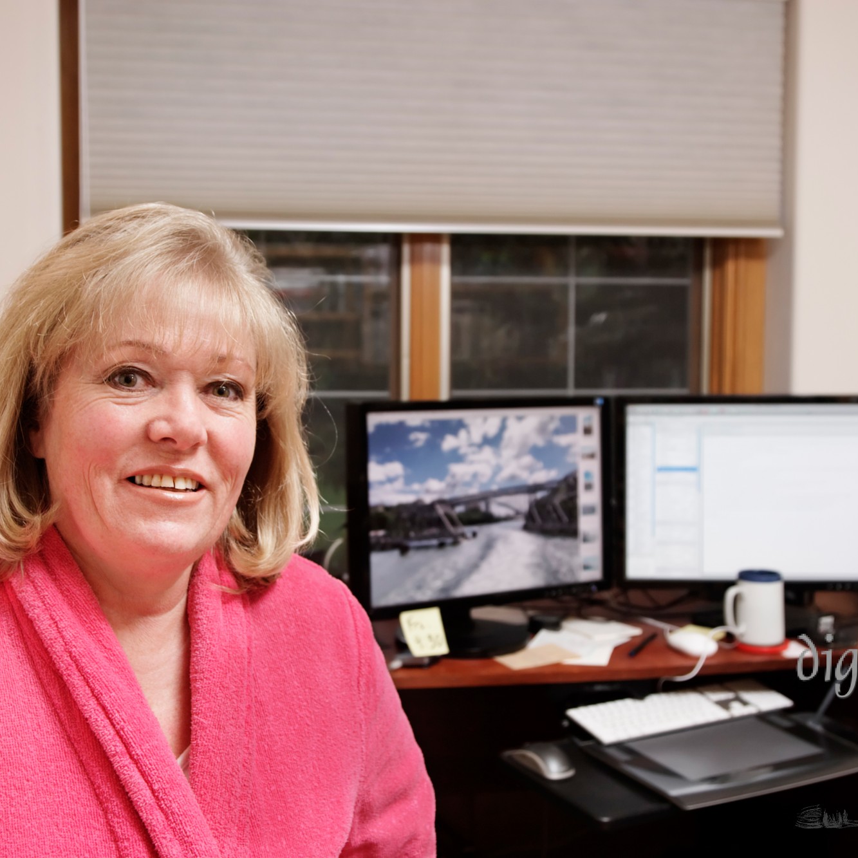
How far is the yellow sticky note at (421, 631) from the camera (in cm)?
174.9
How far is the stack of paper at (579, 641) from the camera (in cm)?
190.6
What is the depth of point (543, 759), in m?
1.547
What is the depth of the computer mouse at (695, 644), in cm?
181.4
